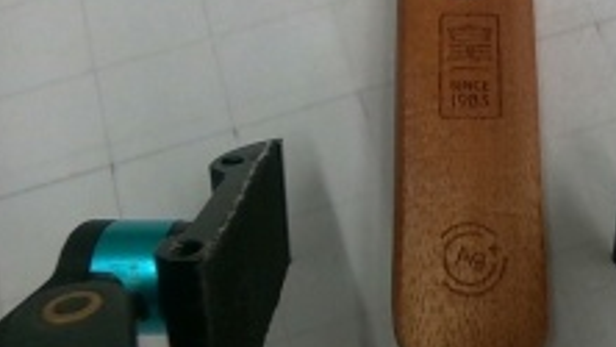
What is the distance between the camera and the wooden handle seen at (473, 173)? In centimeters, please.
Close to 9.8 cm.
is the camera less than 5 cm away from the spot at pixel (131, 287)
No.
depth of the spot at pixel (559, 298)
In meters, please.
Somewhere near 0.098 m.
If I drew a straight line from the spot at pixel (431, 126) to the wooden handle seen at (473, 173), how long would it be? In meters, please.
Around 0.011 m.
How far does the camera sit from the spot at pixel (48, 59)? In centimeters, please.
12.6 cm from the camera.
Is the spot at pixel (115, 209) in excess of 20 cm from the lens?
No.
